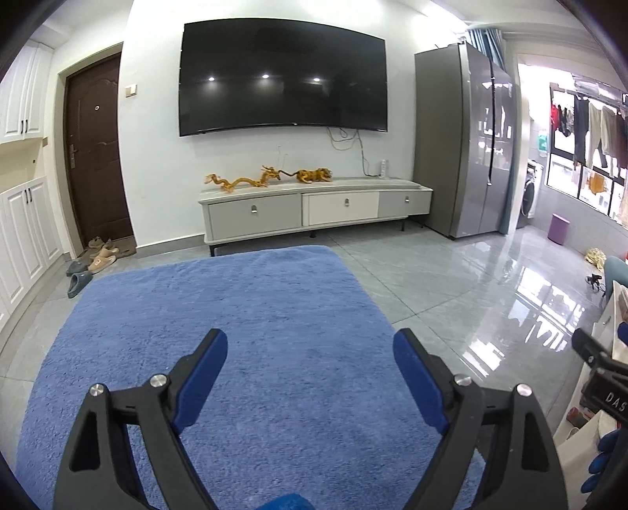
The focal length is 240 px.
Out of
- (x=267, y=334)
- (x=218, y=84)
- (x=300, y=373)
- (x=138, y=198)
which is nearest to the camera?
(x=300, y=373)

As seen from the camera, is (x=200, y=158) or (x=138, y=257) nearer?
(x=200, y=158)

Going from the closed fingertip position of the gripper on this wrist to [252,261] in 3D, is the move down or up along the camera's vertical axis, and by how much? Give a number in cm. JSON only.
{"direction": "up", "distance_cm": 4.2}

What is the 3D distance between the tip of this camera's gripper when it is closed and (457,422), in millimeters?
92

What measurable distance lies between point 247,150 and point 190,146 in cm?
40.2

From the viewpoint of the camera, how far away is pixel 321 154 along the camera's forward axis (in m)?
1.71

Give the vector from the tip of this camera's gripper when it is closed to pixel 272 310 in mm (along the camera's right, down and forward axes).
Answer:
(-57, 34, 222)

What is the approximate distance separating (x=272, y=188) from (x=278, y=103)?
24.43 inches

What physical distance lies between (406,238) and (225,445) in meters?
1.92

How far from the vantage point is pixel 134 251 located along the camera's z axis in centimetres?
162.3

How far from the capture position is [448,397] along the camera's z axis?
0.06m

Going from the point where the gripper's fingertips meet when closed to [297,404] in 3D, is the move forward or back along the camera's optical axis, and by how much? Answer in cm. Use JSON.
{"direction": "forward", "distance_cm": 8.9}

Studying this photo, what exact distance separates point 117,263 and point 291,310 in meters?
1.93

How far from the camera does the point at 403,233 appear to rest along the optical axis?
193.8 centimetres

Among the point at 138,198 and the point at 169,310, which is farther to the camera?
the point at 138,198

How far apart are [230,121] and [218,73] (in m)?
0.37

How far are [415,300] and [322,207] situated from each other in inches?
34.28

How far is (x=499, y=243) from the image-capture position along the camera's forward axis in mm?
1852

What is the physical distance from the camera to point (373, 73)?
143.1cm

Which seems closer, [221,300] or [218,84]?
[221,300]

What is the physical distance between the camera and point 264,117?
138.7 cm

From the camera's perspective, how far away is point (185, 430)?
178mm

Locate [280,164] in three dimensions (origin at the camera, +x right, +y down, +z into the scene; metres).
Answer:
(-0.223, -0.726, 1.639)

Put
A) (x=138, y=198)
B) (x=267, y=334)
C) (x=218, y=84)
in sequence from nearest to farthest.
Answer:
(x=267, y=334), (x=218, y=84), (x=138, y=198)

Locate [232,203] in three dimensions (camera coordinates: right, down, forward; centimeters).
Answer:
(-47.5, -37.2, 137.8)

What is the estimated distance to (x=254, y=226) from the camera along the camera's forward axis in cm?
150.2

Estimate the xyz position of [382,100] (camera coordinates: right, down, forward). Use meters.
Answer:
(0.591, -1.343, 1.574)
